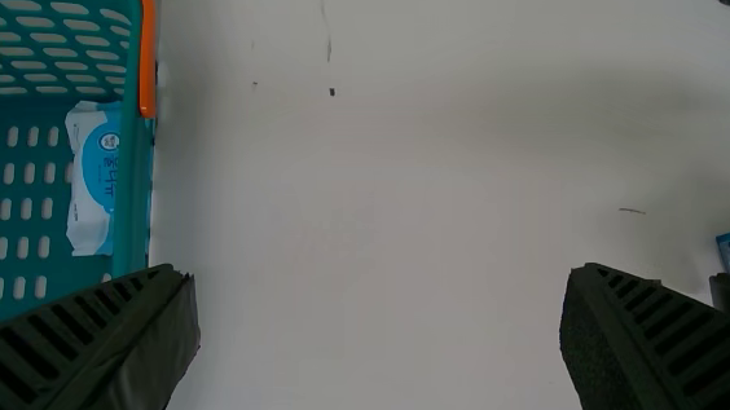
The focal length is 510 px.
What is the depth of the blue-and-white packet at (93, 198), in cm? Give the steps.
True size ≈ 14.1 cm
Edges: (93, 102), (93, 254)
Size in the image = 254 − 102 = 152 px
Depth = focal length × true size / size in the image = 510 × 14.1 / 152 = 47.3 cm
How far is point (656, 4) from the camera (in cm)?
45.0
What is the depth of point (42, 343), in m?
0.081
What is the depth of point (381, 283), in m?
0.368
